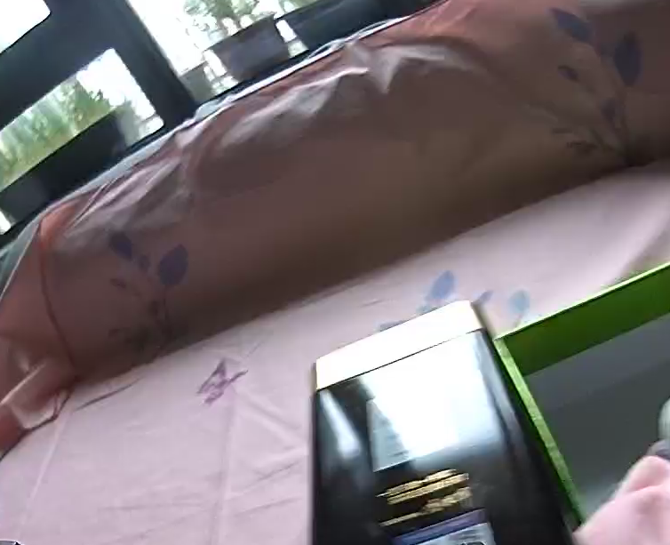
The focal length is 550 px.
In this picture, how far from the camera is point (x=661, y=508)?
6.6 in
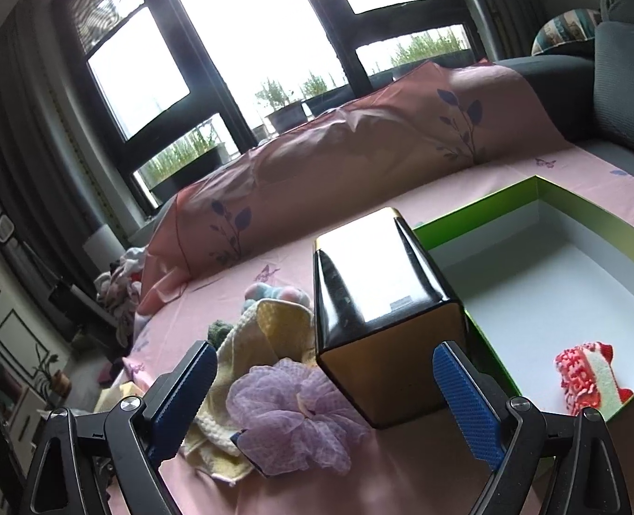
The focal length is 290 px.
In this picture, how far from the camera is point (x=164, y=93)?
42.8 in
